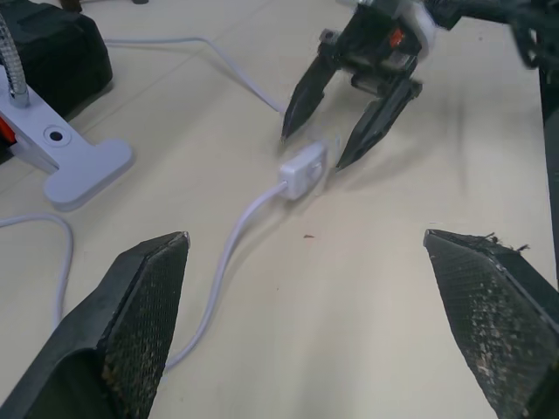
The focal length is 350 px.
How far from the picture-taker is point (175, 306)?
90 millimetres

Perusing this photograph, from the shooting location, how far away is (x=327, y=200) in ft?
0.869

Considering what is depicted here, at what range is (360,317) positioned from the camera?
20.7cm

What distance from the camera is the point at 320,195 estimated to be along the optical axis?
26.8 cm

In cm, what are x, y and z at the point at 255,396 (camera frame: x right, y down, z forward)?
(-1.3, 9.8, 17.9)

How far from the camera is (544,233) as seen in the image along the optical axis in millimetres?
250

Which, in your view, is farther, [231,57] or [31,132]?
[231,57]

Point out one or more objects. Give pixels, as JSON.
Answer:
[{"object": "cord", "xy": [228, 255]}]

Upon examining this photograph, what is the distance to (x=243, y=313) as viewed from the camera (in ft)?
0.677

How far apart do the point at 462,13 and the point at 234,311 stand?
0.840 feet

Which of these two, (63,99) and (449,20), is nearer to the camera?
(449,20)

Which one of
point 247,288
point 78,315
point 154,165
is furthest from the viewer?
point 154,165

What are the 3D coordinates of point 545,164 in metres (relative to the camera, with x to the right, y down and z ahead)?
(0.233, -0.041, 0.297)

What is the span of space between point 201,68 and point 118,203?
200 mm

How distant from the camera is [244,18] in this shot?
1.536ft

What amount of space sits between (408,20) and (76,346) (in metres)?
0.267

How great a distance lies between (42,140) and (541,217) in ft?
1.259

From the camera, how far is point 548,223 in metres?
0.255
